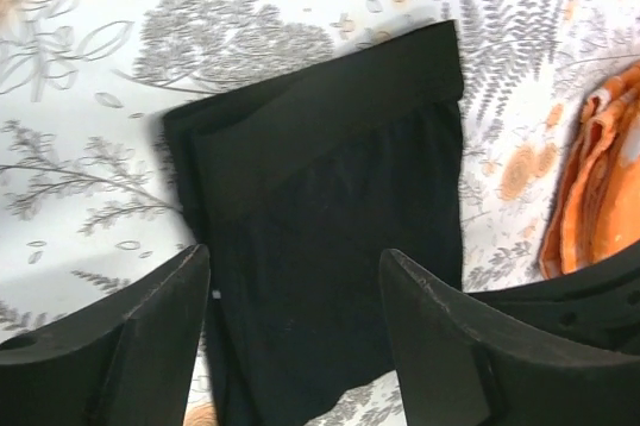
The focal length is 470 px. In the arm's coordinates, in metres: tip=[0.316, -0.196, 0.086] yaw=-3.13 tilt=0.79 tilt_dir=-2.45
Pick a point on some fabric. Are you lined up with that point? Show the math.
Fabric: at (57, 66)
Spot straight below the gripper: (224, 212)
Gap right in the image ≈ -0.044 m
Gap up in the image ≈ 0.057 m
Image right, in the arm's axes = (cos(yaw), sin(yaw)) = (cos(-3.13), sin(-3.13)) = (-1.000, -0.012)
Image up, in the arm's axes = (-sin(yaw), cos(yaw)) = (0.012, -1.000)
Move = gap right × image right + gap up × image up = -0.044 × (-1.000, -0.012) + 0.057 × (0.012, -1.000) = (0.045, -0.056) m
Goal = tip + move = (0.316, -0.196) + (0.045, -0.056) = (0.361, -0.252) m
Length of the move = √(0.045² + (-0.056)²) = 0.072 m
Lined up (within 0.02 m)? 0.072 ≥ 0.02, so no
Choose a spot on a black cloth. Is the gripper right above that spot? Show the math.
Black cloth: at (321, 167)
Spot straight below the gripper: (224, 212)
Gap right in the image ≈ 0.059 m
Gap up in the image ≈ 0.002 m
Image right, in the arm's axes = (cos(yaw), sin(yaw)) = (cos(-3.13), sin(-3.13)) = (-1.000, -0.012)
Image up, in the arm's axes = (-sin(yaw), cos(yaw)) = (0.012, -1.000)
Move = gap right × image right + gap up × image up = 0.059 × (-1.000, -0.012) + 0.002 × (0.012, -1.000) = (-0.059, -0.003) m
Goal = tip + move = (0.316, -0.196) + (-0.059, -0.003) = (0.257, -0.199) m
Length of the move = √((-0.059)² + (-0.003)²) = 0.059 m
Lined up (within 0.02 m)? 0.059 ≥ 0.02, so no
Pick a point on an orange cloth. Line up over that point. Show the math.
Orange cloth: at (617, 192)
Spot straight below the gripper: (224, 212)
Gap right in the image ≈ 0.354 m
Gap up in the image ≈ -0.073 m (measured in the arm's xy plane; from this camera angle, the point appears above the landing spot)
Image right, in the arm's axes = (cos(yaw), sin(yaw)) = (cos(-3.13), sin(-3.13)) = (-1.000, -0.012)
Image up, in the arm's axes = (-sin(yaw), cos(yaw)) = (0.012, -1.000)
Move = gap right × image right + gap up × image up = 0.354 × (-1.000, -0.012) + (-0.073) × (0.012, -1.000) = (-0.355, 0.069) m
Goal = tip + move = (0.316, -0.196) + (-0.355, 0.069) = (-0.039, -0.127) m
Length of the move = √((-0.355)² + 0.069²) = 0.362 m
Lined up to begin with (within 0.02 m)? 0.362 ≥ 0.02, so no
